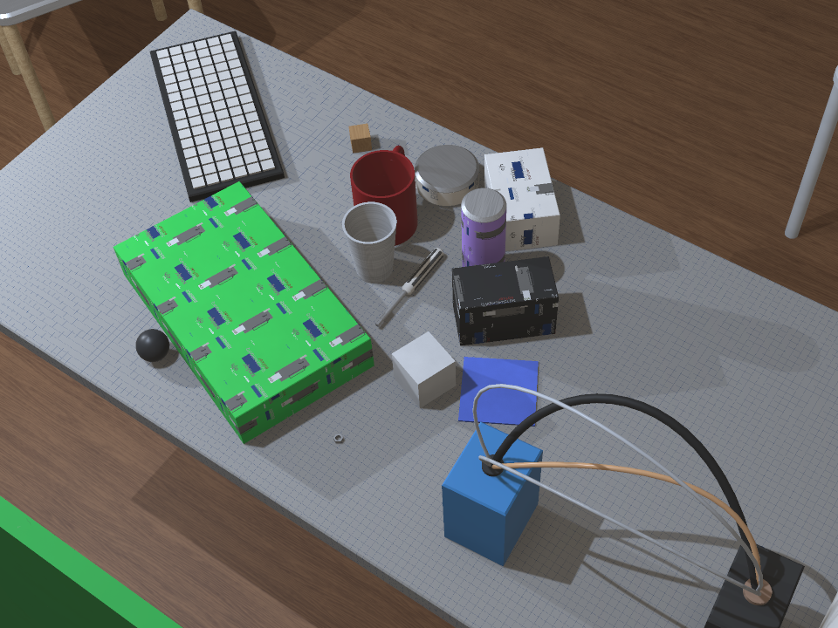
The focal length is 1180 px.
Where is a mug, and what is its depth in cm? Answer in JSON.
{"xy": [388, 180], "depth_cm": 152.9}
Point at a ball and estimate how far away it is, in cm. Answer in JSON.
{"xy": [152, 345], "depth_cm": 139.7}
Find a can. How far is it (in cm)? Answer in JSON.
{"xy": [483, 228], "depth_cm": 137.3}
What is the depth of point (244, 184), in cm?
157.7
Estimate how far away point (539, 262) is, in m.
1.396
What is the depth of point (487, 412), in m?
1.364
